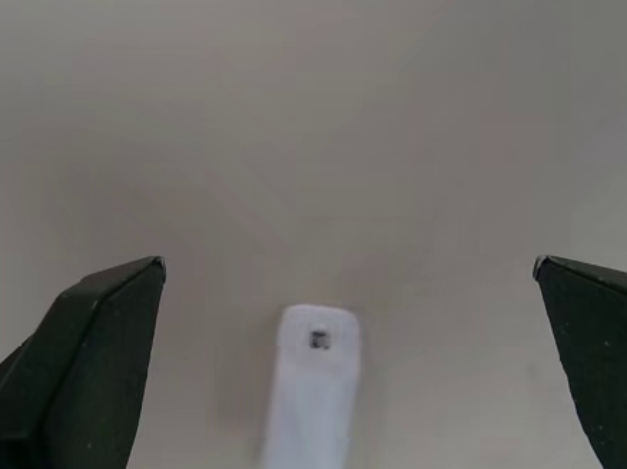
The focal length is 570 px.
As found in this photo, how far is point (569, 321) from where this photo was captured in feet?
0.310

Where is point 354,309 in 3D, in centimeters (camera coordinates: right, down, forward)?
(0.9, 1.7, 12.7)

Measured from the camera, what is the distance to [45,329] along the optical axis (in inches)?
2.68

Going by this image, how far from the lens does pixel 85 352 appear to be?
0.217 ft

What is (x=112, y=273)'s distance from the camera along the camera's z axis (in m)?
0.088

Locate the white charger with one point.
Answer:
[311,406]

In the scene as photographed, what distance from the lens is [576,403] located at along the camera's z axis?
0.302 ft

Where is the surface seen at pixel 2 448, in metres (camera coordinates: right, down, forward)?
(-0.031, 0.022, 0.056)

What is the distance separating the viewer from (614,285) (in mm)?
82

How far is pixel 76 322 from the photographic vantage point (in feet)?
0.227

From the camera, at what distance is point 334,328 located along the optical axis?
12.7 cm
